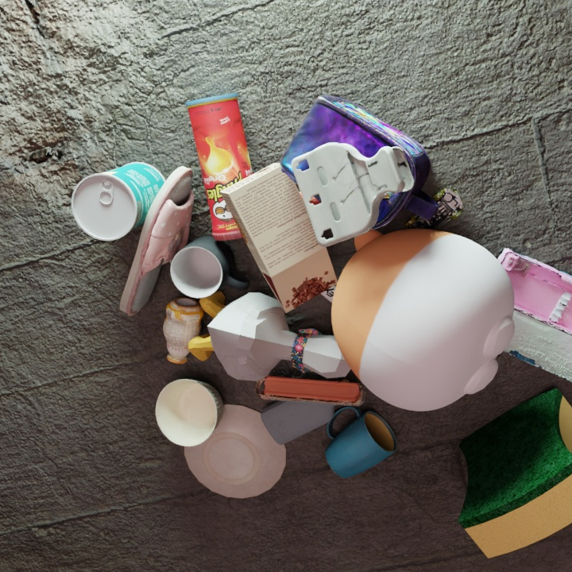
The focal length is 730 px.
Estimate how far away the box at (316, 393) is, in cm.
120.5
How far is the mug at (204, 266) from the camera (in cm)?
117.6
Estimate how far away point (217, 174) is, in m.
1.088
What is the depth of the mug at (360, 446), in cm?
124.9
